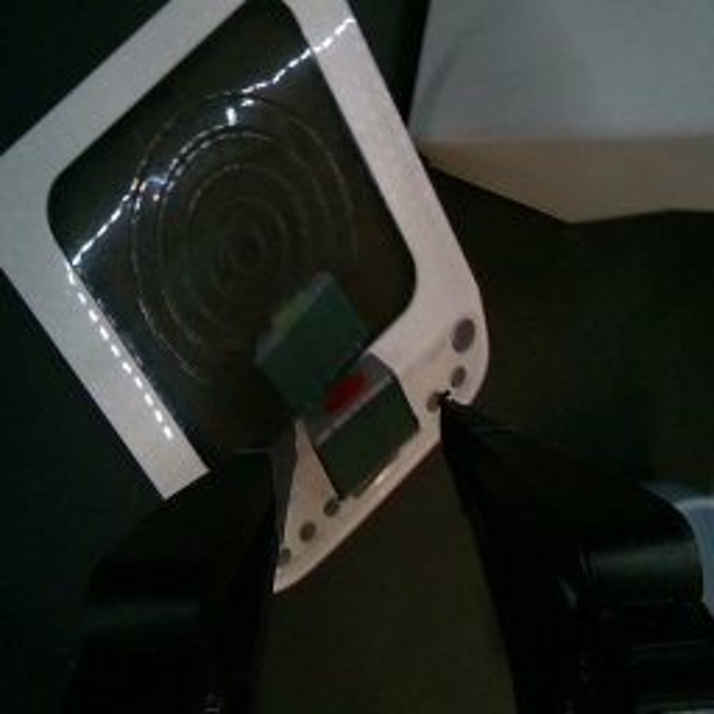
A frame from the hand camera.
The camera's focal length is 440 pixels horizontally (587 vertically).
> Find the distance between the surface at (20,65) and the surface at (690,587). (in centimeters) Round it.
It's about 21 centimeters.
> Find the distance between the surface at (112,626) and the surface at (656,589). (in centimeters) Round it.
It's about 9 centimeters.
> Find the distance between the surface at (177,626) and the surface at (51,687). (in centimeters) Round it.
It's about 16 centimeters.
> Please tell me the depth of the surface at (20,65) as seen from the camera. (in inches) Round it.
6 inches from the camera.
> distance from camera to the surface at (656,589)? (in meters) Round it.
Close to 0.07 meters.
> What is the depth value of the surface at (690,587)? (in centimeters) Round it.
Close to 7 centimeters.
